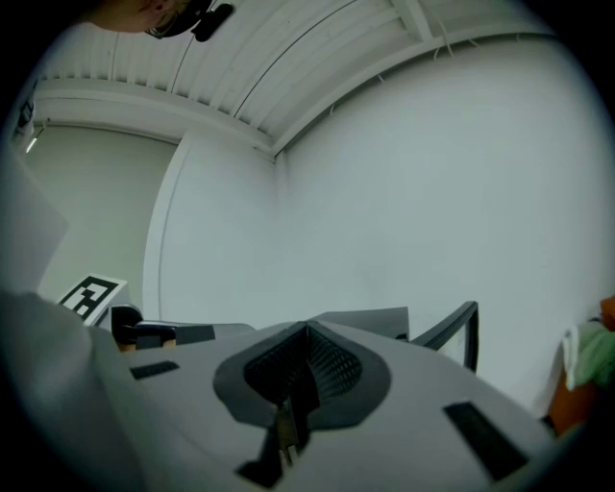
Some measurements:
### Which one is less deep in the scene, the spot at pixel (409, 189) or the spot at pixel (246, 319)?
The spot at pixel (409, 189)

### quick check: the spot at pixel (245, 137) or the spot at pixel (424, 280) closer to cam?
The spot at pixel (424, 280)

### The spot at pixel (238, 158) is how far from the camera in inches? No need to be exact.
47 inches

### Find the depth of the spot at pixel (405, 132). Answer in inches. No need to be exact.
28 inches

